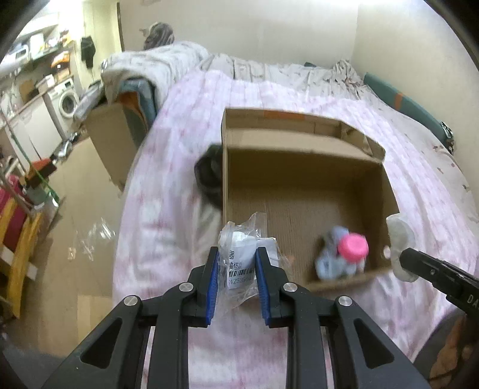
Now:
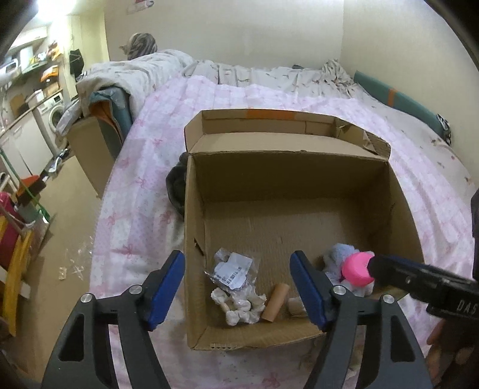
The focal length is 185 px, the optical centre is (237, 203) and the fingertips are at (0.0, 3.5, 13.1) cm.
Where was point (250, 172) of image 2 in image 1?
[269, 165]
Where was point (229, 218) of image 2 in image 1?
[249, 201]
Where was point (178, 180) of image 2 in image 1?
[204, 167]
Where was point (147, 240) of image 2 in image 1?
[176, 216]
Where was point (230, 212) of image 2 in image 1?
[249, 196]
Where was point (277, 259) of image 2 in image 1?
[286, 236]
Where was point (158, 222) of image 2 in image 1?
[185, 201]
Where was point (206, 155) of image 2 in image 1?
[237, 149]
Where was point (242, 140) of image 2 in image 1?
[262, 138]
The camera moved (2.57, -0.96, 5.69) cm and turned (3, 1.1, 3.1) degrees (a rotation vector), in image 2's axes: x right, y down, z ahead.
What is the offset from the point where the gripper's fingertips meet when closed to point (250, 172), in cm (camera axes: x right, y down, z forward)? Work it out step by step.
In image 1: (269, 165)
Lens distortion: too large to triangulate
Depth: about 21.9 cm
Right of the camera = (x - centre x) * depth / focal length = (250 - 237) * 21.9 / 185 = 1.5 cm
Down from the camera = (y - centre y) * depth / focal length = (172 - 203) * 21.9 / 185 = -3.7 cm
Offset = (right, down, depth) - fingertips = (1.5, -3.7, 21.9) - (0.0, 3.5, 13.1) = (1.5, -7.2, 8.8) cm
If I closed now, would that point be between the fingertips? no
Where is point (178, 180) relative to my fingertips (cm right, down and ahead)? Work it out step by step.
In image 1: (204, 167)
Lens distortion: too large to triangulate
Depth: about 28.7 cm
Right of the camera: about -9.5 cm
Down from the camera: about -3.8 cm
Offset = (right, down, depth) - fingertips = (-9.5, -3.8, 28.7) - (0.0, 3.5, 13.1) = (-9.5, -7.3, 15.6) cm
If I closed now, would that point be between the fingertips? no
